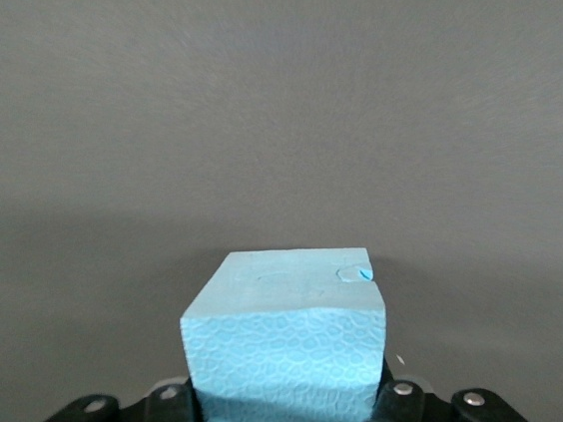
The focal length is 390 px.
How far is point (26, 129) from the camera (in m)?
0.19
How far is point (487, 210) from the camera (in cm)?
19.4
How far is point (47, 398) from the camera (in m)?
0.21
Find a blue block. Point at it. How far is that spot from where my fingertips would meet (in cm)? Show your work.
Where the fingertips would meet: at (298, 372), depth ≈ 16.4 cm
Blue block: at (284, 329), depth ≈ 11.6 cm
Forward = object depth - fingertip depth = 11.6 - 16.4 = -4.8 cm
Right of the fingertips ≈ -0.1 cm
Down from the fingertips ≈ -3.1 cm
Total distance = √(forward² + right² + down²) = √((-4.8)² + (-0.1)² + (-3.1)²) = 5.7 cm
